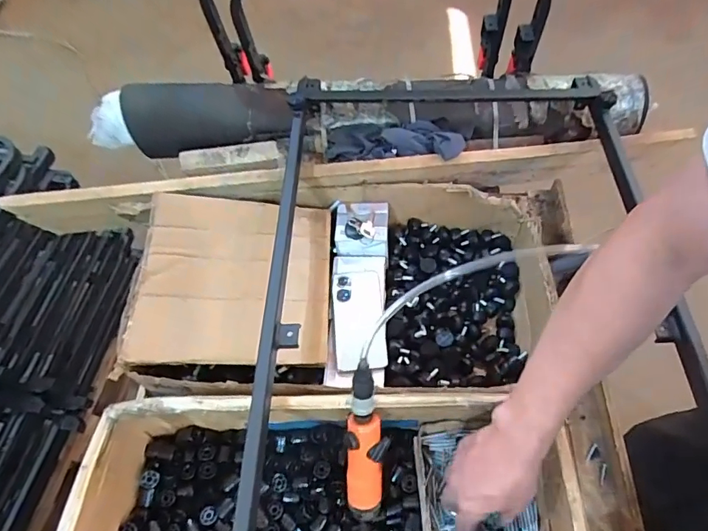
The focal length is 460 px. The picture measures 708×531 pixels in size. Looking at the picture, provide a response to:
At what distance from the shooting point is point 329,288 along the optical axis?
70.1 cm

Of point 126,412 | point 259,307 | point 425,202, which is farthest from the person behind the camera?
point 425,202

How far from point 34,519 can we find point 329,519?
3.158 feet

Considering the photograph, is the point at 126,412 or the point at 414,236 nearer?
the point at 126,412

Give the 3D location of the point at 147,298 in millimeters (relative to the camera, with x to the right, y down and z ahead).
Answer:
(-279, 45, 660)

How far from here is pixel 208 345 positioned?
0.63 m

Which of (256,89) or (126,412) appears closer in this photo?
(126,412)

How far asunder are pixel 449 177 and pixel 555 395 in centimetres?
41.6

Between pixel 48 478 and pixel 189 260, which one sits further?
pixel 48 478

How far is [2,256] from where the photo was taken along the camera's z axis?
1.07m

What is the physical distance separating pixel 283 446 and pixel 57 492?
0.95 meters

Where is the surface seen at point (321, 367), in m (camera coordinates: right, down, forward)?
(-0.043, 0.139, 0.644)

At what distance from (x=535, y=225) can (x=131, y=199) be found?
2.013ft

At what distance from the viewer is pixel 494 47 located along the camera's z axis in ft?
2.57

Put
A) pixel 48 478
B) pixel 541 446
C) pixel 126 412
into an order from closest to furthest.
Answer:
pixel 541 446 → pixel 126 412 → pixel 48 478

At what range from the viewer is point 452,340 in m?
0.70

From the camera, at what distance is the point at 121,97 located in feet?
2.81

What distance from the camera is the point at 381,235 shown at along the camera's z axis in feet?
2.36

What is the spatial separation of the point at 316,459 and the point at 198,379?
18.8 cm

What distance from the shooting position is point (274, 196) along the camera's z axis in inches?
29.74

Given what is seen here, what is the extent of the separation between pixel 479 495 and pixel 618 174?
623 millimetres

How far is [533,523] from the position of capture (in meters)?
0.55

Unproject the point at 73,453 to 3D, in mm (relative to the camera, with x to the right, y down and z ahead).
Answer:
(-721, 486, 1270)
